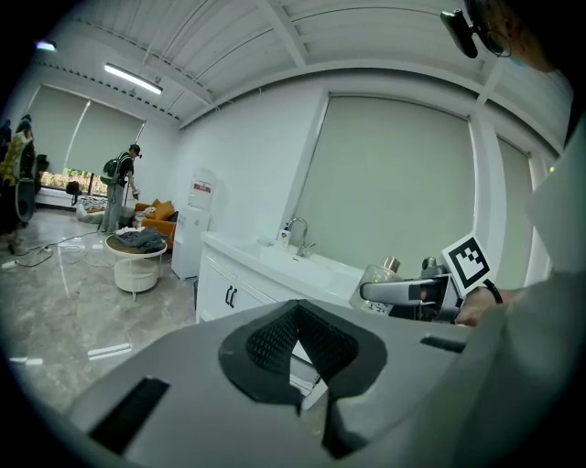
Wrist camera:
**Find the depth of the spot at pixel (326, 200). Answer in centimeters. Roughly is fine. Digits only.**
116

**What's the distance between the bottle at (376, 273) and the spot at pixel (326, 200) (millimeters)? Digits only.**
1045

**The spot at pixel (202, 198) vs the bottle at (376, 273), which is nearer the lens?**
bottle at (376, 273)

